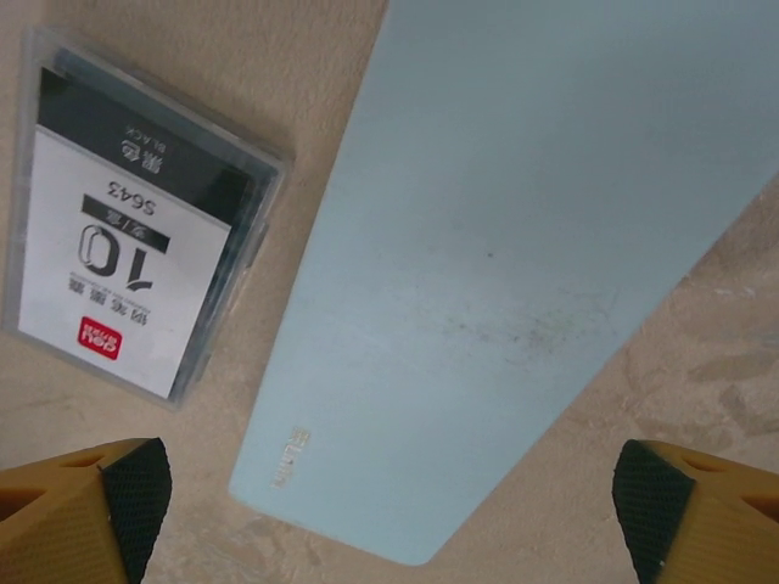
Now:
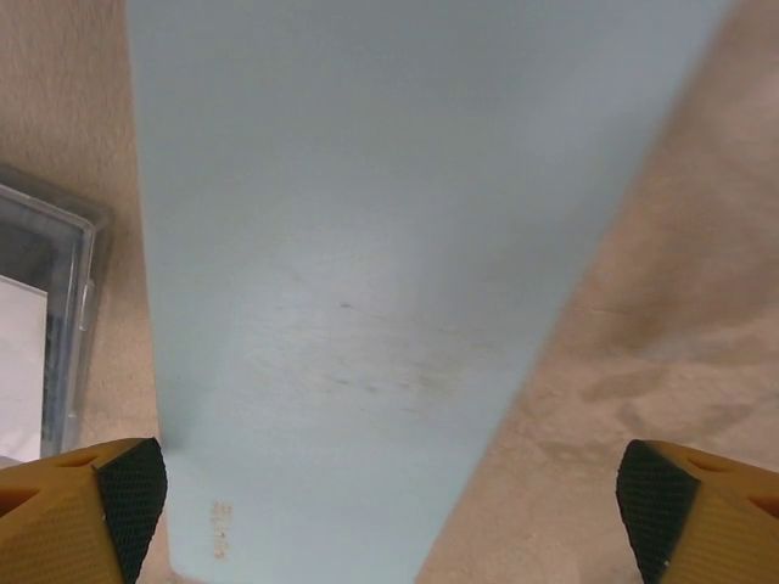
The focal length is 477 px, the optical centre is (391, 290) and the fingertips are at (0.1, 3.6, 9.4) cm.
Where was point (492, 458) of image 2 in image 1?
[588, 430]
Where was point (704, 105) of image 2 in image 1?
out of view
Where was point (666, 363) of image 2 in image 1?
[778, 348]
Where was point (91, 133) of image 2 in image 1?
[297, 86]
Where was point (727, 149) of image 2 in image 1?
out of view
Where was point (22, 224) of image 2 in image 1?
[227, 161]
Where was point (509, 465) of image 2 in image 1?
[603, 440]
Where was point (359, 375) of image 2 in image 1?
[479, 321]
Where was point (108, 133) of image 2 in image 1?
[312, 88]
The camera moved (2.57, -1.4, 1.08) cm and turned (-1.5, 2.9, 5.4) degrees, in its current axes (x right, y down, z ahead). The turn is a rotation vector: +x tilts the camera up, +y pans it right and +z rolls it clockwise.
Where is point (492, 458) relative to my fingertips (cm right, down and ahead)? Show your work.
In image 1: (588, 430)
Lens distortion: small
Without the rotation = (588, 430) rotated by (1.5, -2.9, -5.4) degrees = (570, 396)
Parallax in x = 570 − 492 = 78 px
Pixels from centre = 570 − 391 = 179 px
Depth = (focal length × move right − pixels from centre × move ahead) / parallax = (477 × 2.57 − 179 × 1.08) / 78 = (1225.89 − 193.32) / 78 = 1032.57 / 78 = 13.2 cm
Right of the camera = (x − centre x) × depth / focal length = (492 − 391) × 13.2 / 477 = 2.8 cm
Down from the camera = (y − centre y) × depth / focal length = (458 − 290) × 13.2 / 477 = 4.6 cm
From the fingertips = (right, down, depth) − fingertips = (2.8, 4.6, 13.2) − (0.1, 3.6, 9.4) = (2.7, 1.0, 3.8) cm
If I closed now, would that point be between the fingertips? no
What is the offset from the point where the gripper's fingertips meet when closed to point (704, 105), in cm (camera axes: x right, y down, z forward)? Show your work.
In image 1: out of view, so can't triangulate
Estimated depth ≈ 7.6 cm
Right of the camera = (x − centre x) × depth / focal length = (704 − 391) × 7.6 / 477 = 5.0 cm
Down from the camera = (y − centre y) × depth / focal length = (105 − 290) × 7.6 / 477 = -2.9 cm
From the fingertips = (right, down, depth) − fingertips = (5.0, -2.9, 7.6) − (0.1, 3.6, 9.4) = (4.9, -6.5, -1.8) cm
If I closed now, would that point be between the fingertips? no
